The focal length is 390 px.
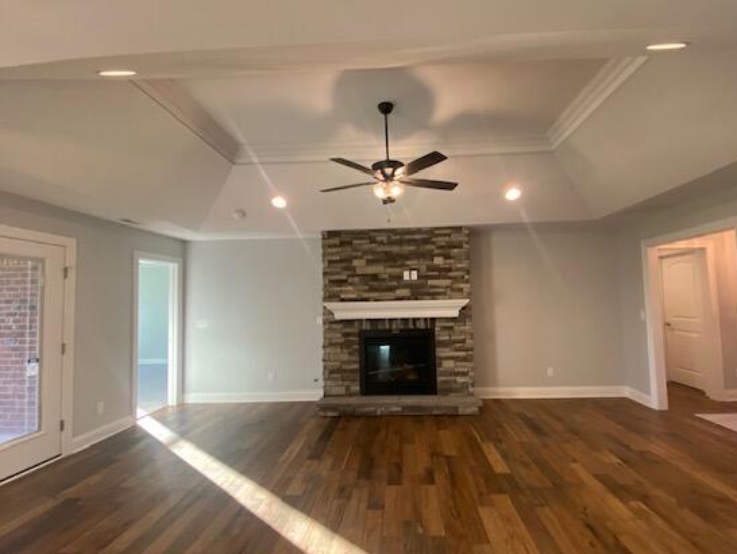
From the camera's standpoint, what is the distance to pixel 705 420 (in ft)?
13.9

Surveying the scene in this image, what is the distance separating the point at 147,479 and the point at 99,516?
1.93 ft

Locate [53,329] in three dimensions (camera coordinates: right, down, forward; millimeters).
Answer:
(-2993, 498, 3913)

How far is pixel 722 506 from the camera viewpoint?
2.53 meters

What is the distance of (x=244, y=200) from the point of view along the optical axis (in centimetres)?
496

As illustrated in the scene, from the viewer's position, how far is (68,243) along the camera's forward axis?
4105mm

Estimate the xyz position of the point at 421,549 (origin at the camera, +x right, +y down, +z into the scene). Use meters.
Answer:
(0.31, 1.57, 2.25)

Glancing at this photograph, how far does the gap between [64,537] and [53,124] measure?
2.69 m

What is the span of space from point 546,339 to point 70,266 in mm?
5832

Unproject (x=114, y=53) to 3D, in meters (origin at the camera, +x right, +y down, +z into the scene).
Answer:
(-1.00, -0.88, 1.61)

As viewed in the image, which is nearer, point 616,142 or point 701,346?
point 616,142

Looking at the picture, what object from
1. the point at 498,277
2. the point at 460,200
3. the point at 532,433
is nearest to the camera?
the point at 532,433

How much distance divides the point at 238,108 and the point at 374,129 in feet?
4.01

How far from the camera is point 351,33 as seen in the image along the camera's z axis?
152cm

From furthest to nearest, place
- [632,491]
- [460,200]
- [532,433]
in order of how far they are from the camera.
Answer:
[460,200], [532,433], [632,491]

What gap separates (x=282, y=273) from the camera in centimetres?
597

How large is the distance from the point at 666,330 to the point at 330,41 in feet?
23.0

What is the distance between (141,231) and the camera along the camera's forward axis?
17.0 feet

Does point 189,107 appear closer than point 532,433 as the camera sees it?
Yes

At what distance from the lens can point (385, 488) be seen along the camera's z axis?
301 cm

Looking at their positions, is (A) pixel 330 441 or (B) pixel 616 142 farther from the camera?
(A) pixel 330 441

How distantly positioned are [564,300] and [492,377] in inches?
60.5

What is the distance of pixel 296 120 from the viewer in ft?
12.0
